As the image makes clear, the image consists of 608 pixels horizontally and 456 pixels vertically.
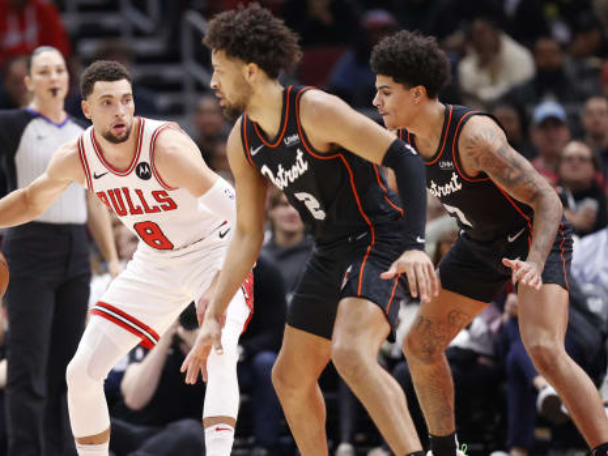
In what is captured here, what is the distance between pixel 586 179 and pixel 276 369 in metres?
8.06

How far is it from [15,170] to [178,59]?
1282cm

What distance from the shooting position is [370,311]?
963 centimetres

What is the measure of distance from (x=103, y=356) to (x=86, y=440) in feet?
1.86

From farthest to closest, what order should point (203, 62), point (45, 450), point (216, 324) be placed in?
1. point (203, 62)
2. point (45, 450)
3. point (216, 324)

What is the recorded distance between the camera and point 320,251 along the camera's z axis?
10.2 metres

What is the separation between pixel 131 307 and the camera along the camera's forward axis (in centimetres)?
1122

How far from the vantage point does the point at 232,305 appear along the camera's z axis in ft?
36.4

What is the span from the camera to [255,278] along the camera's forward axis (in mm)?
16033

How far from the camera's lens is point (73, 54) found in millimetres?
25322

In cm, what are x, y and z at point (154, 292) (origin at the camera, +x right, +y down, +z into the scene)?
(-74, 32, 1135)

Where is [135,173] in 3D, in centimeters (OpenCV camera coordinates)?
(-83, -27, 1118)

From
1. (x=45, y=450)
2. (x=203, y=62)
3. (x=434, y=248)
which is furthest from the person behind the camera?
(x=203, y=62)

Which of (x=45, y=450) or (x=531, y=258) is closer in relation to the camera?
(x=531, y=258)

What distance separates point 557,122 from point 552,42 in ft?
10.3

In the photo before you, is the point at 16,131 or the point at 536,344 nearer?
the point at 536,344

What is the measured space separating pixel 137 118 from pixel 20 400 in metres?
2.54

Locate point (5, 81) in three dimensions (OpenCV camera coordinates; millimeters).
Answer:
(-2848, -1399, 21745)

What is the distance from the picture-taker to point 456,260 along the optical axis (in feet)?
37.1

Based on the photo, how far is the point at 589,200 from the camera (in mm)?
18117

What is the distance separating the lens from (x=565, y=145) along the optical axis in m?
19.4

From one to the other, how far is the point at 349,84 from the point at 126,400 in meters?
8.06

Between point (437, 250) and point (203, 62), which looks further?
point (203, 62)
